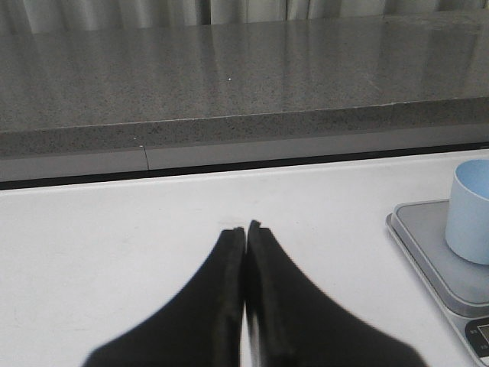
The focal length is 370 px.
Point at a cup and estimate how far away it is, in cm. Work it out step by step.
Pixel: (467, 221)
Opposite edges: (467, 161), (467, 259)
Size in pixels = 259 − 161 = 98 px
Physical size ≈ 9.4 cm
Depth = focal length × physical size ÷ size in pixels = 370 × 9.4 ÷ 98 = 35.5 cm
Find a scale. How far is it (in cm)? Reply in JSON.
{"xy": [457, 282], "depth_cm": 34.8}
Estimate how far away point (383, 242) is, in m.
0.448
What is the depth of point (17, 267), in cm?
43.6
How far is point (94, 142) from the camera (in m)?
0.543
